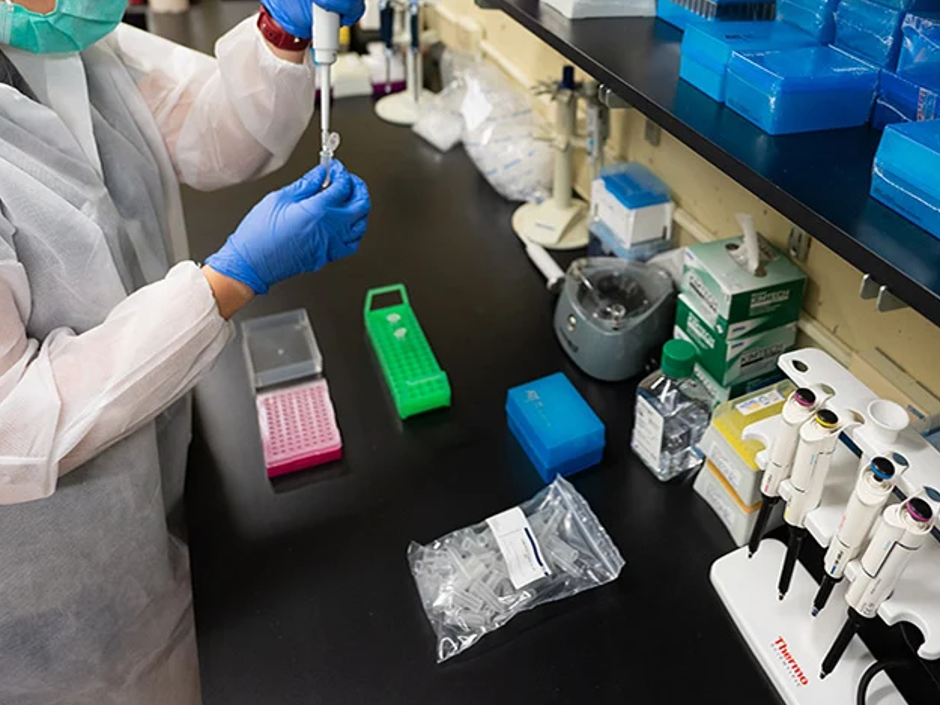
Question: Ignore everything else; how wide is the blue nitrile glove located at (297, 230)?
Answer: 3.3 in wide.

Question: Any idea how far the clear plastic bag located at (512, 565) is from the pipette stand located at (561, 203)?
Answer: About 24.6 in.

